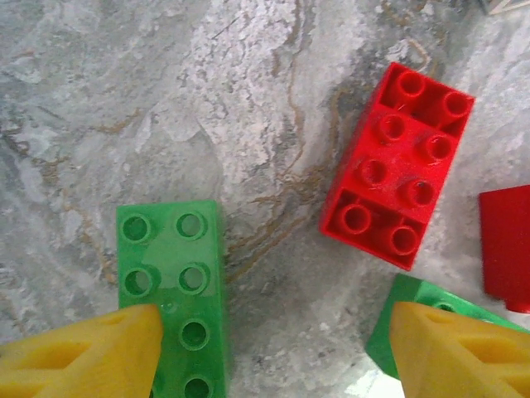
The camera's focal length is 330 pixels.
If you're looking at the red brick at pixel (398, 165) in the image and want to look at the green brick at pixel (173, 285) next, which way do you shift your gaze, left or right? left
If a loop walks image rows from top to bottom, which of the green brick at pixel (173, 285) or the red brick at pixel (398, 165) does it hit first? the red brick
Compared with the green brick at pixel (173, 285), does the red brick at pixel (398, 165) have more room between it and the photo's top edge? no
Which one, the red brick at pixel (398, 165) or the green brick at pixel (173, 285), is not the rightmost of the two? the green brick
